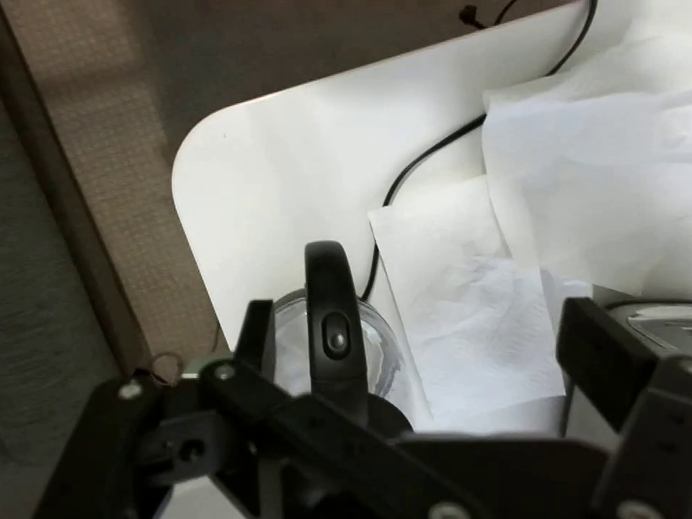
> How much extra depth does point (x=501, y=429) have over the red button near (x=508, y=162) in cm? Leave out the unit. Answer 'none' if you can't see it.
none
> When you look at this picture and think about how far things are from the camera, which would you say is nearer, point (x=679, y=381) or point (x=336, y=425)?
point (x=336, y=425)
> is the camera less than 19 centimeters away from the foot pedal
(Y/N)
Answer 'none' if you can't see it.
none
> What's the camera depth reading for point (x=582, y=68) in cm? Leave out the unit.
51.4
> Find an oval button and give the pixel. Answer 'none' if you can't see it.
(x=336, y=335)
